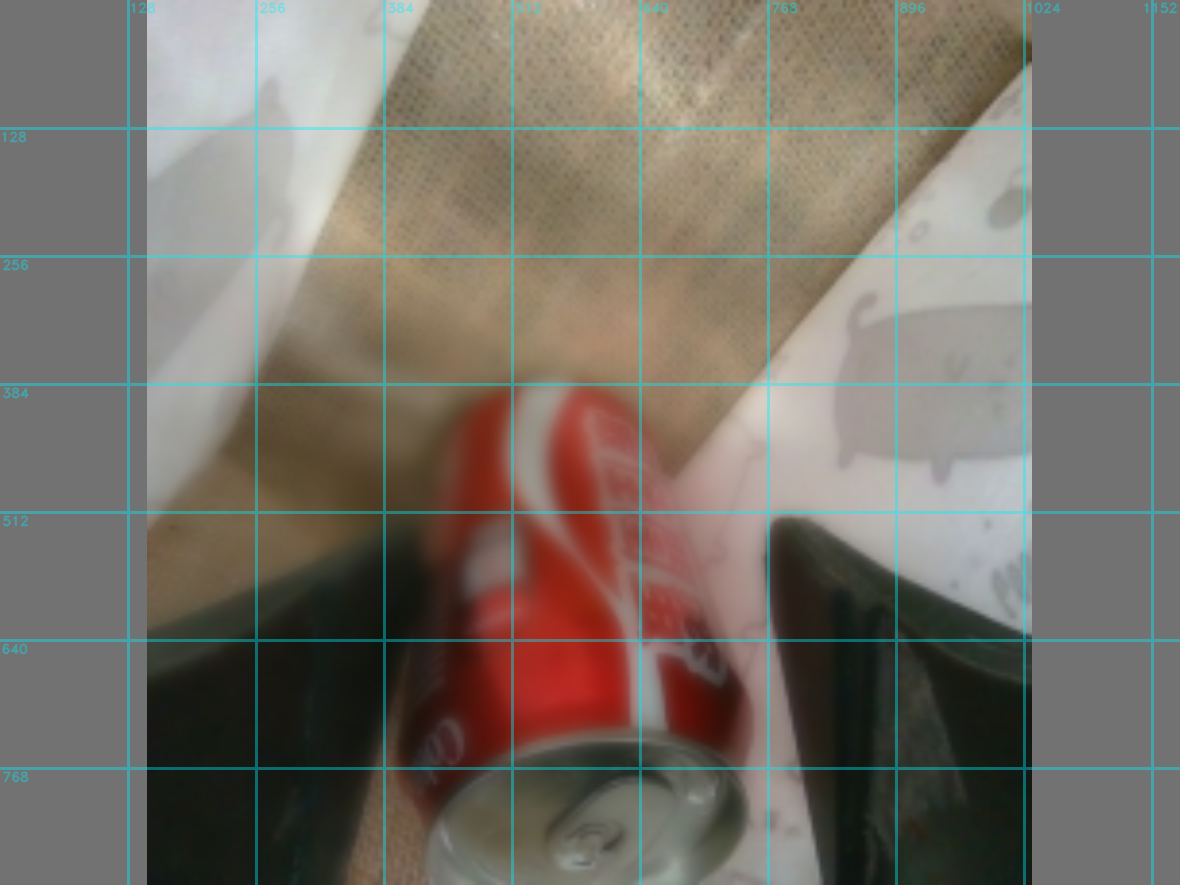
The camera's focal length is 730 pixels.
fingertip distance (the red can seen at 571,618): 4 centimetres
